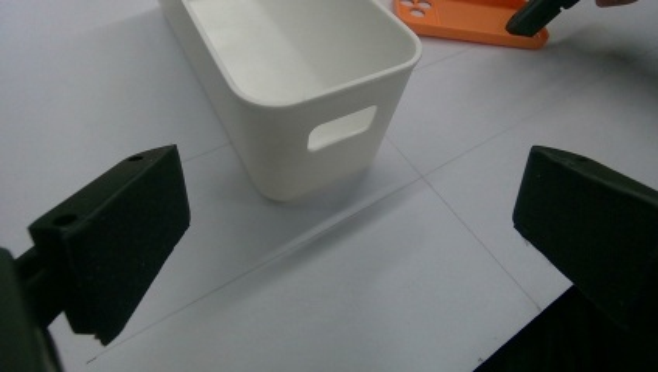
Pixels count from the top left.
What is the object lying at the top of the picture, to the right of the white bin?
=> It looks like an orange phone case with round holes at one end.
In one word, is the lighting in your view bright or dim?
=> Dim
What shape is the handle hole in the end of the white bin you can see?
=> A rounded rectangle
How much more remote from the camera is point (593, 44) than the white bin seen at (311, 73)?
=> 2.6 inches
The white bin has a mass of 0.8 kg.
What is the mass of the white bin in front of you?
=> 0.8 kg
